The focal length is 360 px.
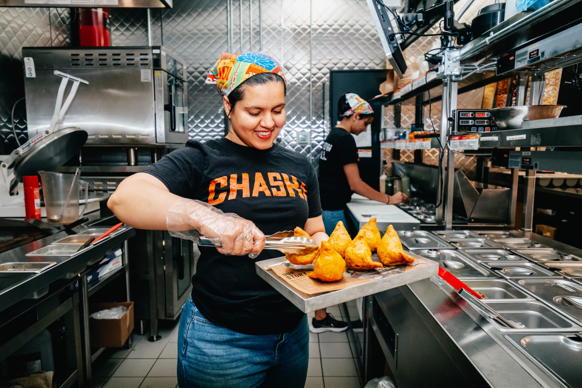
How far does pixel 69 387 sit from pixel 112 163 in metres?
1.98

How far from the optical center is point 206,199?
1.26 m

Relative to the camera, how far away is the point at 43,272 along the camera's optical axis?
164 cm

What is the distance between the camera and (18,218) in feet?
7.73

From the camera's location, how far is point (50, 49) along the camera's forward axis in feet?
10.6

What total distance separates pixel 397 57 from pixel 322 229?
56.1 inches

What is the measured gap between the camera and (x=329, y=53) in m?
4.57

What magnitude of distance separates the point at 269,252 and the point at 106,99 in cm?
272

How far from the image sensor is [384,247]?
1.38m

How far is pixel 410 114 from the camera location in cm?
471

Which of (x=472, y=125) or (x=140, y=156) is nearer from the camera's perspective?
(x=472, y=125)

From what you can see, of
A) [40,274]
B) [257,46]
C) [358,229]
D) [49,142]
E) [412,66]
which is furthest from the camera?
[257,46]

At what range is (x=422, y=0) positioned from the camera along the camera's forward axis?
259cm

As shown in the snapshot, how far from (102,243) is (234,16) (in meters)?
3.40

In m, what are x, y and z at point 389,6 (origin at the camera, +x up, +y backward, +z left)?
(1.59, -3.05, -0.84)

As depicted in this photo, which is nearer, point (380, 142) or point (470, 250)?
point (470, 250)

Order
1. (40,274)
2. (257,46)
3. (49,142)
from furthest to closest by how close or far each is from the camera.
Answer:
(257,46) → (49,142) → (40,274)

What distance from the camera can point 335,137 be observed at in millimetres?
3355

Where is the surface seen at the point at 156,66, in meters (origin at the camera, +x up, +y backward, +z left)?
(1.14, -3.21, 1.19)

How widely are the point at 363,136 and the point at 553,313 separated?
140 inches

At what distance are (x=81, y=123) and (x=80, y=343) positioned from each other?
202 cm

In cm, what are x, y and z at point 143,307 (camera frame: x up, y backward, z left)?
(-99, -314, 129)

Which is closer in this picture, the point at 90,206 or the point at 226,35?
the point at 90,206
